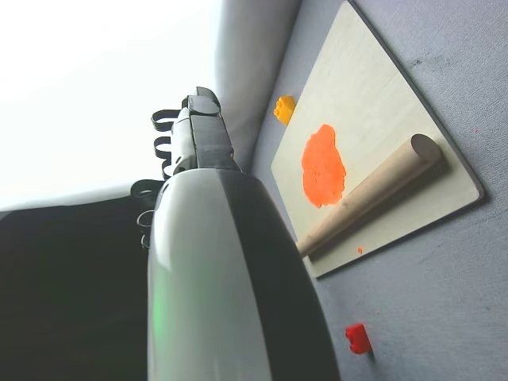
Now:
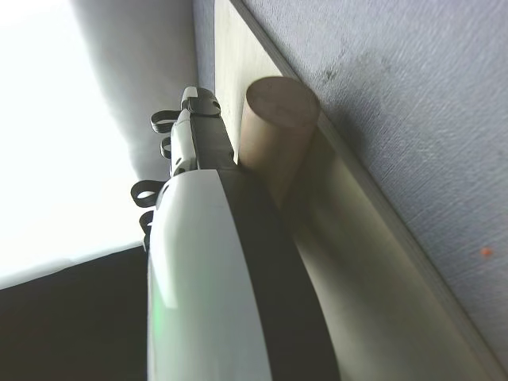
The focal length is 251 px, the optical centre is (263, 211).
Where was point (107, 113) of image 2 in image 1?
[212, 64]
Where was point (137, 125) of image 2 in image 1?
[229, 78]
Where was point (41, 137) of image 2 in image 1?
[157, 76]
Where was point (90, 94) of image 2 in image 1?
[205, 46]
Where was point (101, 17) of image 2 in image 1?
out of view
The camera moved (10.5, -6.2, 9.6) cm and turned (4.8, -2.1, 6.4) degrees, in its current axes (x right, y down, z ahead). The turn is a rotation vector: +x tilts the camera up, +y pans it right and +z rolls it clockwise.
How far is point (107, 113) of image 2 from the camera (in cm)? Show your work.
In image 1: (212, 64)
Lens distortion: small
Without the rotation = (212, 64) rotated by (-4.8, 2.1, -6.4) degrees = (209, 98)
Parallax in x = 209 − 107 = 102 px
Pixels from centre = 209 − 263 = -54 px
Depth = (focal length × move right − pixels from centre × move ahead) / parallax = (251 × 10.5 − (-54) × 9.6) / 102 = (2635.5 − (-518.4)) / 102 = 3153.9 / 102 = 30.9 cm
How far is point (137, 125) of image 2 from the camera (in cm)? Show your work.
In image 1: (229, 78)
Lens distortion: small
Without the rotation = (229, 78) rotated by (-4.8, 2.1, -6.4) degrees = (227, 108)
Parallax in x = 227 − 137 = 90 px
Pixels from centre = 227 − 263 = -36 px
Depth = (focal length × move right − pixels from centre × move ahead) / parallax = (251 × 10.5 − (-36) × 9.6) / 90 = (2635.5 − (-345.6)) / 90 = 2981.1 / 90 = 33.1 cm
